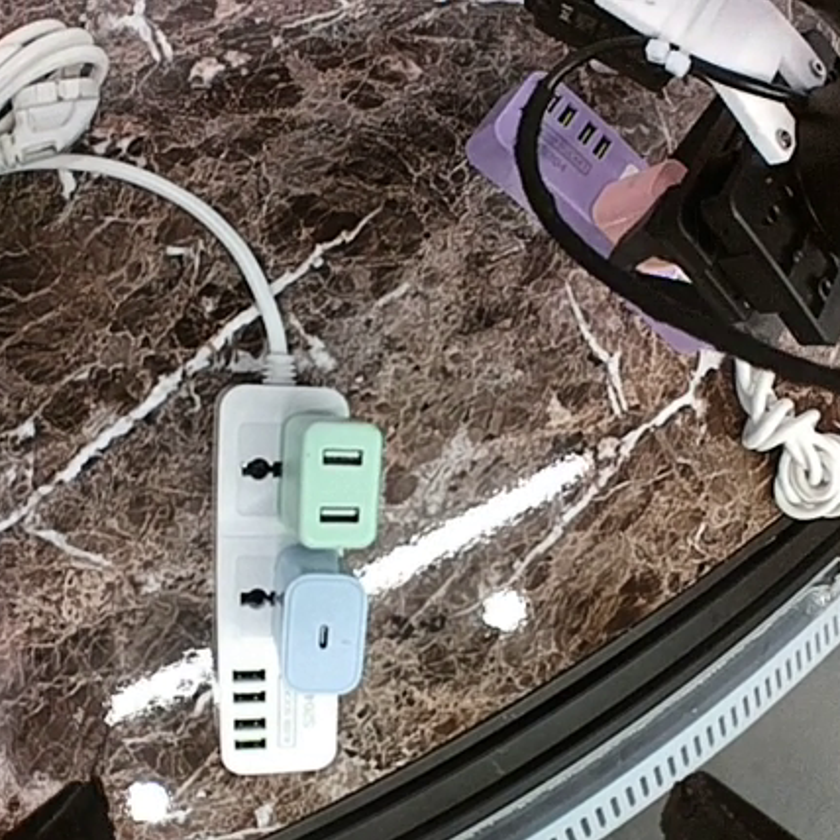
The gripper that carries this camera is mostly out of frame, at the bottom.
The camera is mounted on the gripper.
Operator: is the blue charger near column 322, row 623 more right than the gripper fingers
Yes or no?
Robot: No.
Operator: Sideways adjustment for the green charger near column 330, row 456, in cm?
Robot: About 1.9 centimeters to the left.
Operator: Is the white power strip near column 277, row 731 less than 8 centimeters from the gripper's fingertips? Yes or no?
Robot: No.
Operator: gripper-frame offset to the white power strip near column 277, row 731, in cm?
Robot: It's 4.6 centimeters to the left, 11.5 centimeters down and 13.0 centimeters forward.
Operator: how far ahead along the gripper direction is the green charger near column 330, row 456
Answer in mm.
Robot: 128 millimeters forward.
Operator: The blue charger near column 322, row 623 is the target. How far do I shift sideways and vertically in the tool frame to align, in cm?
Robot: To line the gripper up with the blue charger near column 322, row 623 in its own frame, it should move 2.2 centimeters to the left and 4.5 centimeters down.
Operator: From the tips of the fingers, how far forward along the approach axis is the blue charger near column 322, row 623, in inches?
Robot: Approx. 4.4 inches.
